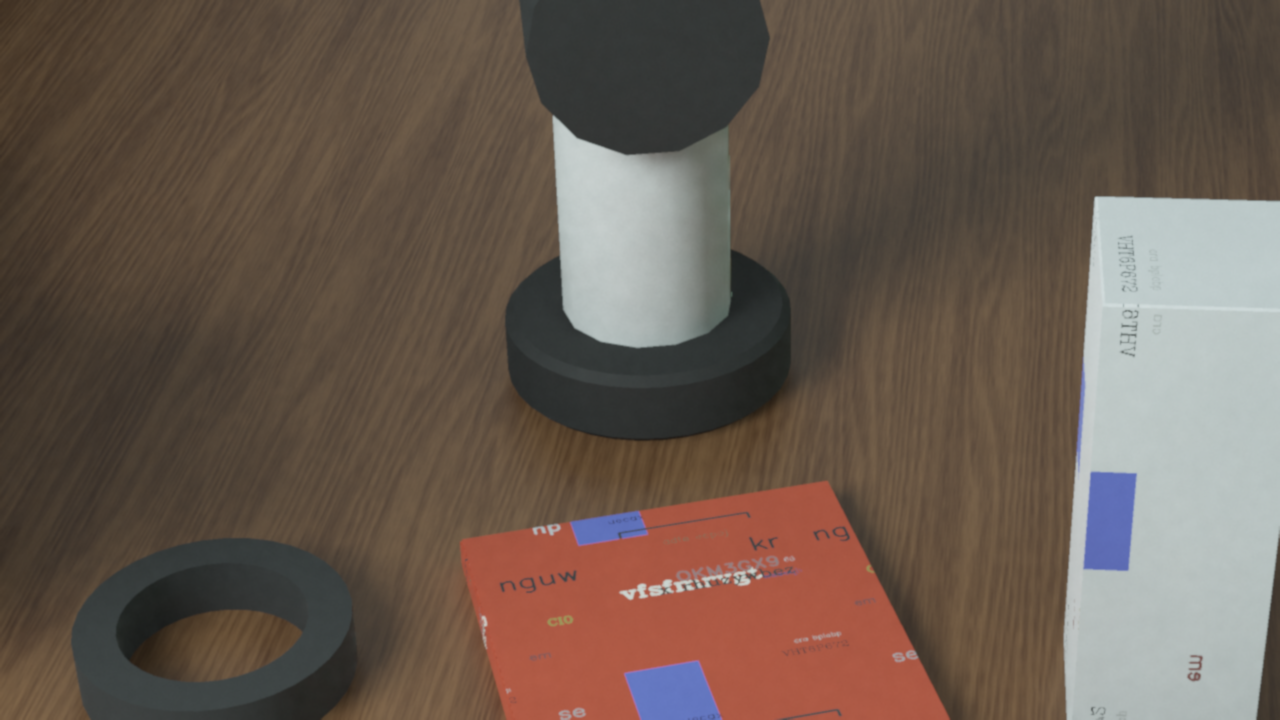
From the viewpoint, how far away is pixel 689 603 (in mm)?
1052

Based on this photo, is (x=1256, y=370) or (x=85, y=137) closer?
(x=1256, y=370)

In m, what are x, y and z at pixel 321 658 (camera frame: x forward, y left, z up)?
(1.012, 0.123, -0.116)

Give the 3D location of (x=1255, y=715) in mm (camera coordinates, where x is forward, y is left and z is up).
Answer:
(960, -226, -131)

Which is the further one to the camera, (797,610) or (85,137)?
(85,137)

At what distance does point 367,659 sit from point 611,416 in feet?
0.587

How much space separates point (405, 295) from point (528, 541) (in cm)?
23.6

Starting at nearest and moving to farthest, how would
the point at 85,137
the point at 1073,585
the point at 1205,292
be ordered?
the point at 1205,292 → the point at 1073,585 → the point at 85,137

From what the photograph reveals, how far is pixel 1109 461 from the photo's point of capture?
0.907 meters

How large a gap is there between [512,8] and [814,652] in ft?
2.144

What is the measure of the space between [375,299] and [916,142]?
0.317m

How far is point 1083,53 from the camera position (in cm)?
149.4

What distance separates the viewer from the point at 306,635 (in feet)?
3.361

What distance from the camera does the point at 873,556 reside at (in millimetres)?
1096

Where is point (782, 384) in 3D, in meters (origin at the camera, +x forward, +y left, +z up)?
(1.203, -0.066, -0.011)

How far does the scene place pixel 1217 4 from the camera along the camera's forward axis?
5.066 ft

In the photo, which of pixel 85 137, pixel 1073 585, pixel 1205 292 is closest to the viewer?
pixel 1205 292

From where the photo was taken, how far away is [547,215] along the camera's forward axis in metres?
1.353

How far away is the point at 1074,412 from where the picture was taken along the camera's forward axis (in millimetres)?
1183

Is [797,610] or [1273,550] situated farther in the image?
[797,610]

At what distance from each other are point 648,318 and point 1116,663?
30.3 cm

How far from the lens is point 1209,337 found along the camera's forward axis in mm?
876

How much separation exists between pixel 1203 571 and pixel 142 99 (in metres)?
0.768
